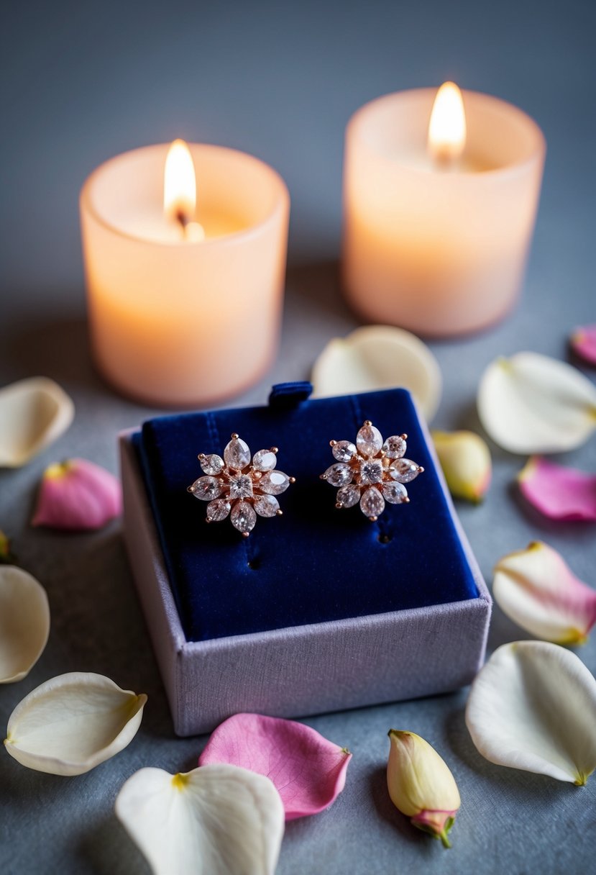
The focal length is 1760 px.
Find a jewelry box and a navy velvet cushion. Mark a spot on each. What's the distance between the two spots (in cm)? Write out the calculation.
Jewelry box: at (298, 570), depth ≈ 31.8 cm
Navy velvet cushion: at (310, 521), depth ≈ 32.4 cm
Difference across the image ≈ 0.9 cm
Depth difference = 32.4 − 31.8 = 0.6 cm
Distance = √(difference across the image² + depth difference²) = √(0.9² + 0.6²) = 1.1 cm
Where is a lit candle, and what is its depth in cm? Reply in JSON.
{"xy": [185, 271], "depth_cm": 36.7}
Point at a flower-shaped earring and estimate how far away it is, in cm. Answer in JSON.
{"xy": [240, 485], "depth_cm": 32.1}
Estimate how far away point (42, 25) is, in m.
0.509
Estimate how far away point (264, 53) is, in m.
0.514
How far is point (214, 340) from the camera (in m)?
0.381
